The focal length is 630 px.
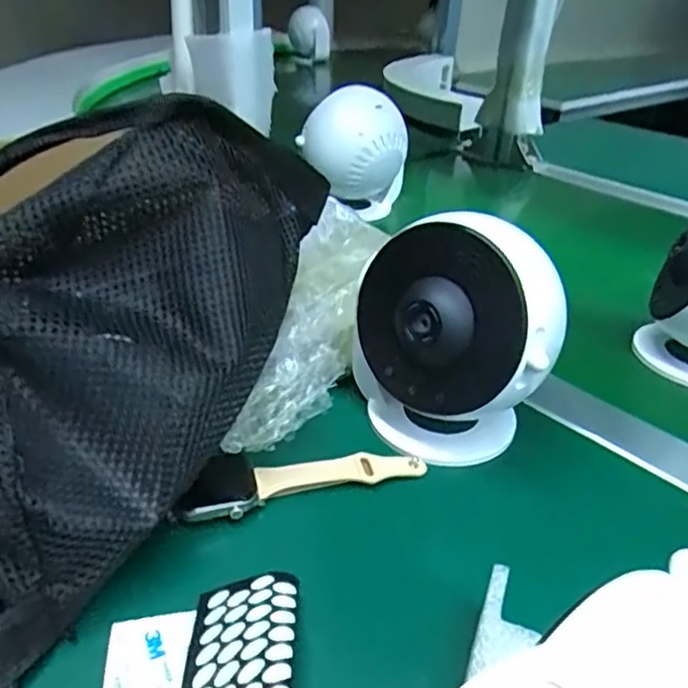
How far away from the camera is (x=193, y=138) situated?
12.45 inches

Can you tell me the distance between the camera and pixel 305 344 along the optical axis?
35.7 cm

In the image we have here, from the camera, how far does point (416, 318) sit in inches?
12.53

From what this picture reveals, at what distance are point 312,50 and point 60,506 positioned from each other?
1.67 metres

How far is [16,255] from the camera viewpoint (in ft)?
0.87

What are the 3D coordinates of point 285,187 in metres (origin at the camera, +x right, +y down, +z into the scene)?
(-0.034, -0.090, 0.366)

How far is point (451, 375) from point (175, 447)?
137mm

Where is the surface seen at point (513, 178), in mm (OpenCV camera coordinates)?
(236, -230, 878)

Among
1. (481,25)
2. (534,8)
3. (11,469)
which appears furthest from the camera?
(481,25)

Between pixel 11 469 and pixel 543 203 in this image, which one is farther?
pixel 543 203

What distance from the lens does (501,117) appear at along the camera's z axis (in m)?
0.86

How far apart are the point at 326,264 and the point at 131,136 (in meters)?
0.16

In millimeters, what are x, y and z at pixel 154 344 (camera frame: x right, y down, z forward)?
(-82, 0, 275)

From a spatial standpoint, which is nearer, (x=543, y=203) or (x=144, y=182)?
(x=144, y=182)

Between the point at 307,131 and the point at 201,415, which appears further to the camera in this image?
the point at 307,131

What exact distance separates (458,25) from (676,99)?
1.999ft

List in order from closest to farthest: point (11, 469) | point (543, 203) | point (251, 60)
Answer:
1. point (11, 469)
2. point (251, 60)
3. point (543, 203)

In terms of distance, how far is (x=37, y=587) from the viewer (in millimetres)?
237

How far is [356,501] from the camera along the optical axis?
0.32 meters

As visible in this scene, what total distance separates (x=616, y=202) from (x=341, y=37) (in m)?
1.62

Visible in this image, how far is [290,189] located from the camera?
36.9cm

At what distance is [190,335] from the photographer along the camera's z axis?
0.941ft

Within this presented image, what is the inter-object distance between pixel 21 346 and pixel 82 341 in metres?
0.02
